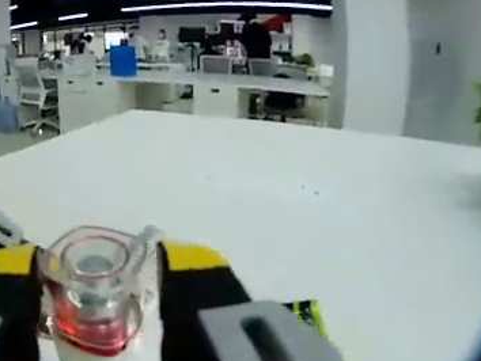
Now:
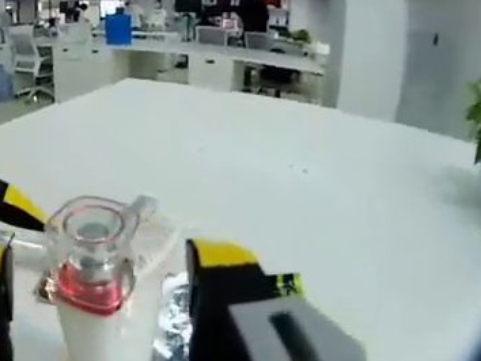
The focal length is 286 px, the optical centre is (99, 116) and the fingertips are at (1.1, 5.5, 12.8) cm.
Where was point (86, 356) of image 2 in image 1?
out of view
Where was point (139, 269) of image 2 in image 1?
[146, 303]
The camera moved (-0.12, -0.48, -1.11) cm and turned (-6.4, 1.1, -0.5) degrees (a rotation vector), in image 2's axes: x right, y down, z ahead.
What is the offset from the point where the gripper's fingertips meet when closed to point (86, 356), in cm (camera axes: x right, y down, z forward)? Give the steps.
In image 1: out of view, so can't triangulate
Depth ≈ 13.3 cm
Right of the camera ≈ -0.8 cm
Down from the camera ≈ 15.1 cm
From the fingertips = (right, down, depth) - fingertips = (-0.8, 15.1, 13.3) - (1.1, 5.5, 12.8) = (-1.9, 9.6, 0.5) cm
Would closing now pinch that exact spot? no
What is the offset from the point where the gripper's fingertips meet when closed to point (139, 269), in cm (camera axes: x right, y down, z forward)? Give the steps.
In image 1: (146, 303)
Lens distortion: too large to triangulate
Depth ≈ 24.5 cm
Right of the camera ≈ 3.8 cm
Down from the camera ≈ 14.7 cm
From the fingertips = (right, down, depth) - fingertips = (3.8, 14.7, 24.5) - (1.1, 5.5, 12.8) = (2.7, 9.2, 11.7) cm
Would closing now pinch that exact spot? no
